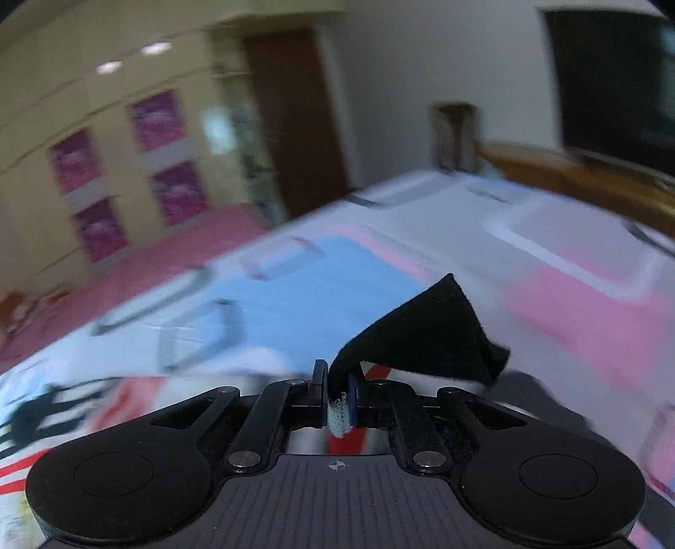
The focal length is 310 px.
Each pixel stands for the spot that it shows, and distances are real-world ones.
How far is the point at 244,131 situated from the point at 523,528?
2964 mm

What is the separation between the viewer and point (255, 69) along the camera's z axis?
7.598 ft

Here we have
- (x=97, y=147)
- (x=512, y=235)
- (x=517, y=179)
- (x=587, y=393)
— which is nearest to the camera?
(x=587, y=393)

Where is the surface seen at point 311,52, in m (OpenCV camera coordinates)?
(-0.276, -2.378, 2.467)

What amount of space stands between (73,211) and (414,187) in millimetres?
2520

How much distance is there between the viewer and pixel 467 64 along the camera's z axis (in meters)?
1.440

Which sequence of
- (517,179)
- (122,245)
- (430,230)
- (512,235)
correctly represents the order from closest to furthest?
1. (512,235)
2. (430,230)
3. (517,179)
4. (122,245)

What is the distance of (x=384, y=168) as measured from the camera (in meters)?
2.788

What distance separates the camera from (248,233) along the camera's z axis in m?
1.360

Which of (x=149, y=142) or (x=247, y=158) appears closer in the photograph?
(x=149, y=142)

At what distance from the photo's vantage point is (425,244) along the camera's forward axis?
0.399 meters

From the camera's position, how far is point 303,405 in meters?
0.088

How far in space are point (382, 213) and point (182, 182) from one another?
217.9cm

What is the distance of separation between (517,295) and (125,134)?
258.3 cm

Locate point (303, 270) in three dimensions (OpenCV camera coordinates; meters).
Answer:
(-0.048, -0.028, 0.426)

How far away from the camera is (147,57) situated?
5.016 ft

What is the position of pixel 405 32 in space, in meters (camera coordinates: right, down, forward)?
(0.483, -1.862, 1.663)

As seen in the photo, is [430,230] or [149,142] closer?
[430,230]

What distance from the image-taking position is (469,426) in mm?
66

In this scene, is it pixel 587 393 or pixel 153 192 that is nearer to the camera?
pixel 587 393

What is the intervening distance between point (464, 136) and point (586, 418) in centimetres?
202.5

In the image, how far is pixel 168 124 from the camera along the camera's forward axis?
6.179 feet

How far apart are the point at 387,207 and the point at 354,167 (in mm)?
2927
